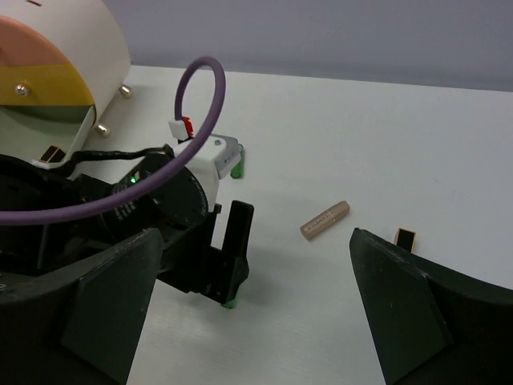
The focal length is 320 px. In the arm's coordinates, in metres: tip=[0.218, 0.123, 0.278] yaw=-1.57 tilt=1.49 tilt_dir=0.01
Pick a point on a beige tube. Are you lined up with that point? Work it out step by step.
Beige tube: at (337, 212)
Spot straight below the gripper: (285, 348)
Gap right in the picture ≈ 0.085 m
Gap up in the picture ≈ 0.175 m
Picture right, in the arm's axes = (cos(yaw), sin(yaw)) = (cos(-1.57), sin(-1.57)) = (0.001, -1.000)
Picture up, in the arm's axes = (-sin(yaw), cos(yaw)) = (1.000, 0.001)
Move = gap right * picture right + gap up * picture up = 0.085 * (0.001, -1.000) + 0.175 * (1.000, 0.001) = (0.175, -0.085) m
Target = tip + move = (0.218, 0.123) + (0.175, -0.085) = (0.393, 0.038) m
Length of the move = sqrt(0.175^2 + (-0.085)^2) = 0.195 m
Lined up (within 0.02 m)? 0.195 >= 0.02, so no
